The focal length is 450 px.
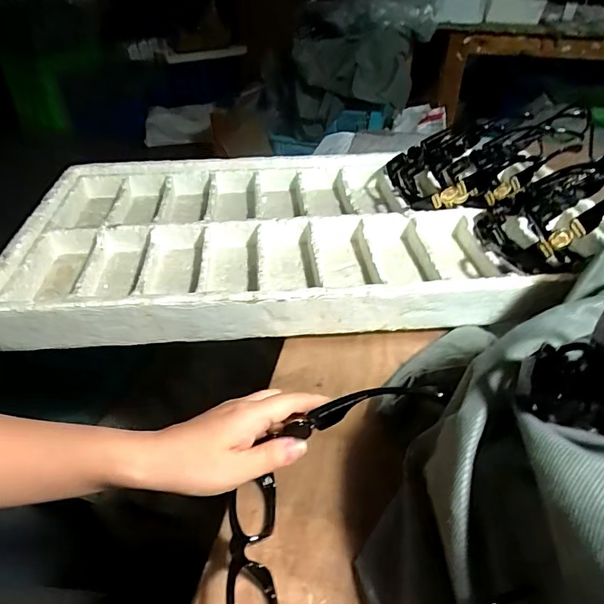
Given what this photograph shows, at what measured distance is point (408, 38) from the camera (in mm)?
1702

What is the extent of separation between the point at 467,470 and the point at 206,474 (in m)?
0.158

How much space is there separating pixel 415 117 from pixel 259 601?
82.36 inches

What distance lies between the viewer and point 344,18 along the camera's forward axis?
5.225 feet

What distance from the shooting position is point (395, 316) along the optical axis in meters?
0.463

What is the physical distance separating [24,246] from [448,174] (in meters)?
0.607

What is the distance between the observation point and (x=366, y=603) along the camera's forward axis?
279mm

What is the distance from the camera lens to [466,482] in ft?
0.822

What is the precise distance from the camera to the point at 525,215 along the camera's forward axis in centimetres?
58.8

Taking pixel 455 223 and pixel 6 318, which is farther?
pixel 455 223

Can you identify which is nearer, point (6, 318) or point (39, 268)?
point (6, 318)

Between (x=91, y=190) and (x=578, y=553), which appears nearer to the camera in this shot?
(x=578, y=553)

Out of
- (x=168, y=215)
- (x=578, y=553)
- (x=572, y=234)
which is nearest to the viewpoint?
(x=578, y=553)

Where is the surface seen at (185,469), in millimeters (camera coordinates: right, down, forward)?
(-75, 108, 286)

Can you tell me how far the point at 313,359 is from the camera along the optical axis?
45.0cm

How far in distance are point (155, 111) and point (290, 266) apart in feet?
6.825

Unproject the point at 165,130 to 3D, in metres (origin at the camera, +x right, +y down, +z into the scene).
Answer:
(-0.708, -0.882, 2.313)

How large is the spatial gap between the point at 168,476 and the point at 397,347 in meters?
0.271

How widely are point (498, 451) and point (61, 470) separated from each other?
10.52 inches

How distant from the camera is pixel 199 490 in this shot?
0.289 metres

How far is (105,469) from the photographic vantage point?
0.926 ft

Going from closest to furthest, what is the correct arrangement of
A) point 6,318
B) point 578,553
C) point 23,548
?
point 578,553 → point 6,318 → point 23,548

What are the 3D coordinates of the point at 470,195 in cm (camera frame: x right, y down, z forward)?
(21.9, -13.9, 60.4)
